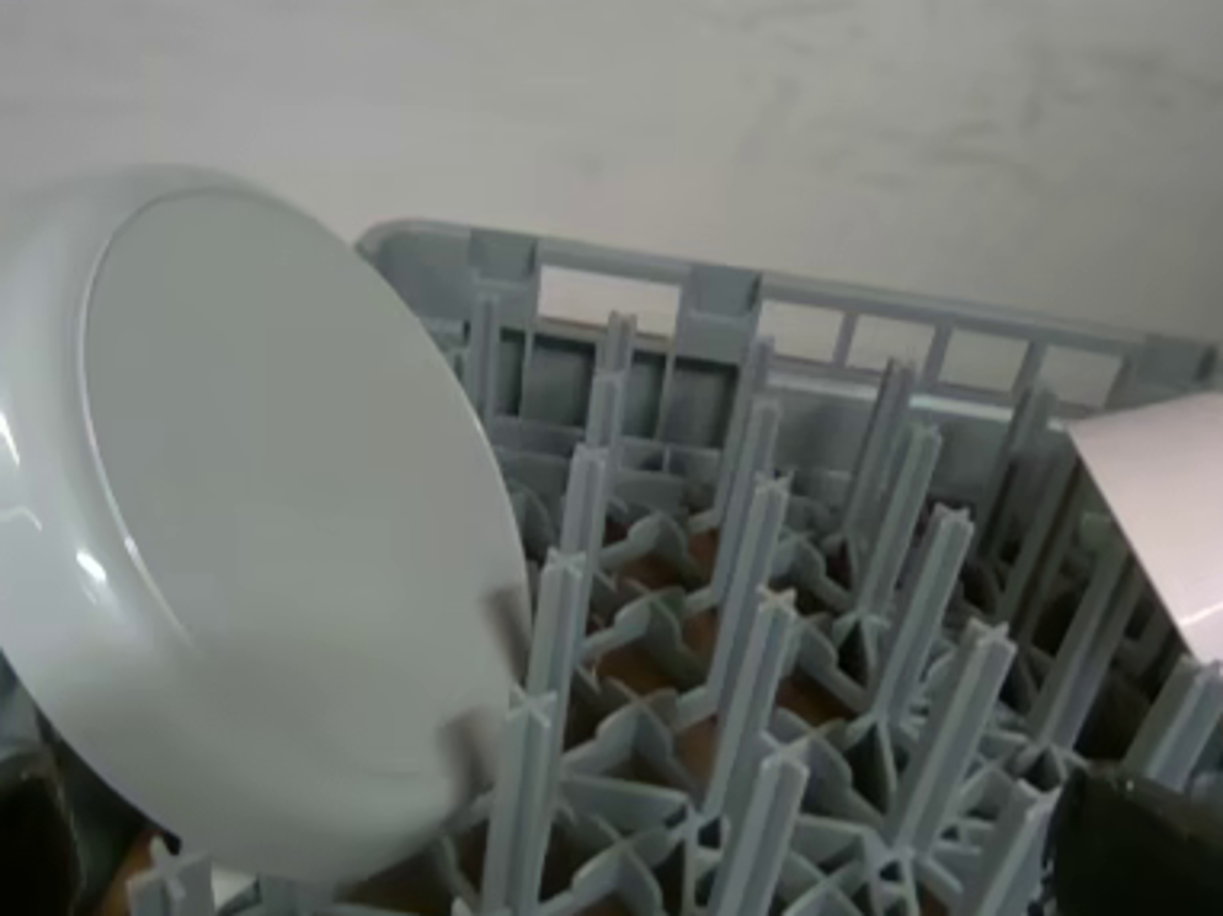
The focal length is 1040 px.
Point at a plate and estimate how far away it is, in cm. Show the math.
Position in the image: (228, 501)
Edges: (65, 186), (400, 856)
Size in the image = √((400 - 65)² + (856 - 186)²) = 749 px
True size ≈ 16.3 cm
Depth = focal length × true size / size in the image = 1040 × 16.3 / 749 = 22.6 cm
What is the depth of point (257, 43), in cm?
58.0
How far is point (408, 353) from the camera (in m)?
0.307
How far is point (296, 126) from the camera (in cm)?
59.8
